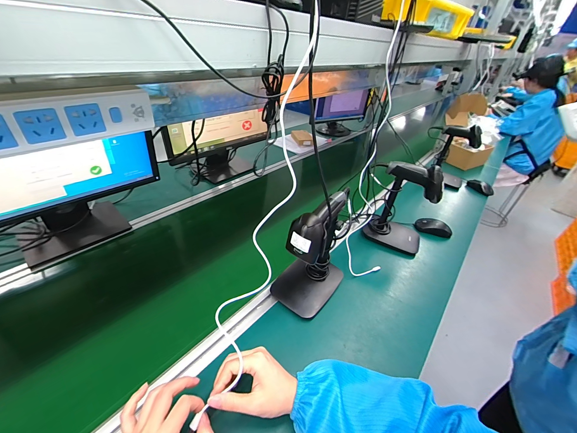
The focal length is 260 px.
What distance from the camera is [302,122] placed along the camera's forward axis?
1558 millimetres

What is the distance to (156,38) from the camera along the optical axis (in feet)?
0.700

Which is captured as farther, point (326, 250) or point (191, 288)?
point (191, 288)

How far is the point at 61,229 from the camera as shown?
0.697 metres

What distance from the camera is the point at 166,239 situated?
92.9 cm

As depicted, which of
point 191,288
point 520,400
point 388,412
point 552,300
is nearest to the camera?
point 388,412

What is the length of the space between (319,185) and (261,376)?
145.5 centimetres

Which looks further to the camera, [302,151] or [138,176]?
[302,151]

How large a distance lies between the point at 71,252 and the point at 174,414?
1.791ft

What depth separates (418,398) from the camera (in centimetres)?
39.6

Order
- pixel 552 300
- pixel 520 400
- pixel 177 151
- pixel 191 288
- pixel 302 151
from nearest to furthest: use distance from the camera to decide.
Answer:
pixel 520 400 → pixel 177 151 → pixel 191 288 → pixel 302 151 → pixel 552 300

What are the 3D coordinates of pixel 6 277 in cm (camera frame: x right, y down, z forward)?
(-63.7, 13.9, 57.7)

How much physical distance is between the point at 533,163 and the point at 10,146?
8.135ft

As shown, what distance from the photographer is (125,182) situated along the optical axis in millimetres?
711

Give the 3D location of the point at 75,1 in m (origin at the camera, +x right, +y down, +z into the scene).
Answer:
(-0.144, -0.145, 0.172)

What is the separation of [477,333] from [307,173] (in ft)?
4.458

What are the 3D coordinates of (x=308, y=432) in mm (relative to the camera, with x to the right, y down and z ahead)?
(27, 295, 350)

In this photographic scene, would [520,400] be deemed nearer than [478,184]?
Yes

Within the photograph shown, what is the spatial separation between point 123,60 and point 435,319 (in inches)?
27.43

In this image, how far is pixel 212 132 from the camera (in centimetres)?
93.6

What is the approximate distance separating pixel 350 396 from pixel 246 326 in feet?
0.758

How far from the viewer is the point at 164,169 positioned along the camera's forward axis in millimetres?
1040

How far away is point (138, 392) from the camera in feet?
1.164
